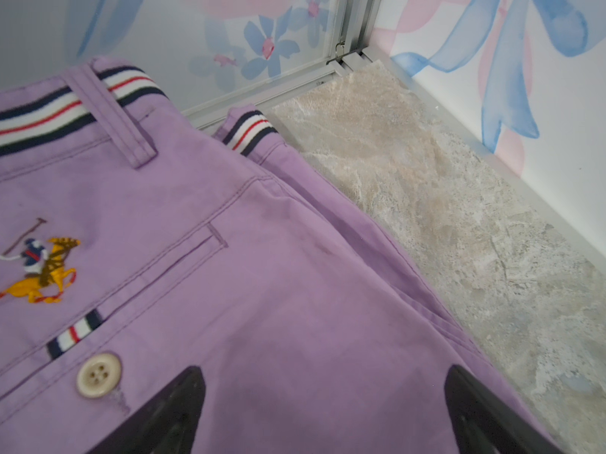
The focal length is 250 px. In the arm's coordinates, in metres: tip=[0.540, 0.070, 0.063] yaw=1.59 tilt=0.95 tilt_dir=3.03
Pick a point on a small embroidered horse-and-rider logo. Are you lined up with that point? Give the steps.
Small embroidered horse-and-rider logo: at (39, 271)
Going straight down, the gripper lands at: (311, 372)
Error right in the picture ≈ -0.123 m
Error up in the picture ≈ 0.038 m
Picture right, in the arm's axes = (cos(yaw), sin(yaw)) = (cos(1.59), sin(1.59)) = (-0.019, 1.000)
Picture up, in the arm's axes = (-sin(yaw), cos(yaw)) = (-1.000, -0.019)
Move = error right × picture right + error up × picture up = -0.123 × (-0.019, 1.000) + 0.038 × (-1.000, -0.019) = (-0.036, -0.124) m
Target = tip + move = (0.540, 0.070) + (-0.036, -0.124) = (0.504, -0.054) m
Distance to move = √((-0.036)² + (-0.124)²) = 0.129 m
Lined up (within 0.02 m)? 0.129 ≥ 0.02, so no
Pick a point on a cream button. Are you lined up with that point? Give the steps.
Cream button: at (98, 375)
Going straight down, the gripper lands at: (311, 372)
Error right in the picture ≈ -0.092 m
Error up in the picture ≈ 0.000 m
Picture right, in the arm's axes = (cos(yaw), sin(yaw)) = (cos(1.59), sin(1.59)) = (-0.019, 1.000)
Picture up, in the arm's axes = (-sin(yaw), cos(yaw)) = (-1.000, -0.019)
Move = error right × picture right + error up × picture up = -0.092 × (-0.019, 1.000) + 0.000 × (-1.000, -0.019) = (0.002, -0.092) m
Target = tip + move = (0.540, 0.070) + (0.002, -0.092) = (0.542, -0.022) m
Distance to move = √(0.002² + (-0.092)²) = 0.092 m
Lined up (within 0.02 m)? 0.092 ≥ 0.02, so no
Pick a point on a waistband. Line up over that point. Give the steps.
Waistband: at (25, 122)
Going straight down, the gripper lands at: (311, 372)
Error right in the picture ≈ -0.139 m
Error up in the picture ≈ 0.097 m
Picture right, in the arm's axes = (cos(yaw), sin(yaw)) = (cos(1.59), sin(1.59)) = (-0.019, 1.000)
Picture up, in the arm's axes = (-sin(yaw), cos(yaw)) = (-1.000, -0.019)
Move = error right × picture right + error up × picture up = -0.139 × (-0.019, 1.000) + 0.097 × (-1.000, -0.019) = (-0.094, -0.141) m
Target = tip + move = (0.540, 0.070) + (-0.094, -0.141) = (0.446, -0.071) m
Distance to move = √((-0.094)² + (-0.141)²) = 0.169 m
Lined up already (within 0.02 m)? 0.169 ≥ 0.02, so no
